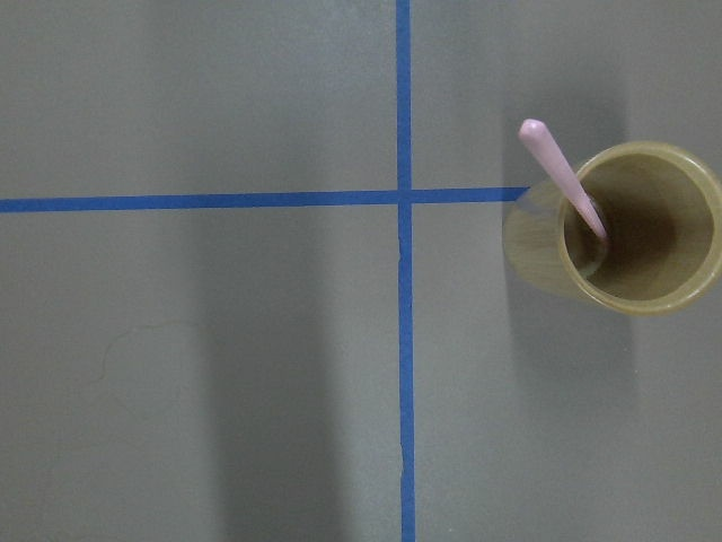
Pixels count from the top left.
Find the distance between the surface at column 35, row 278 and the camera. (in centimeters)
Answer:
39.4 cm, roughly.
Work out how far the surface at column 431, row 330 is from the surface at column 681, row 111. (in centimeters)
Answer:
Estimated: 23.0 cm.
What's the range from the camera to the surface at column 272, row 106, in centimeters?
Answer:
37.8 cm from the camera.
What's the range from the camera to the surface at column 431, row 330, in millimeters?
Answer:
Looks like 376 mm.
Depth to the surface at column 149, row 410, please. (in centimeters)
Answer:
The surface at column 149, row 410 sits about 39.2 cm away.
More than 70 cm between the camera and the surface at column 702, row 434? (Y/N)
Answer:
N.
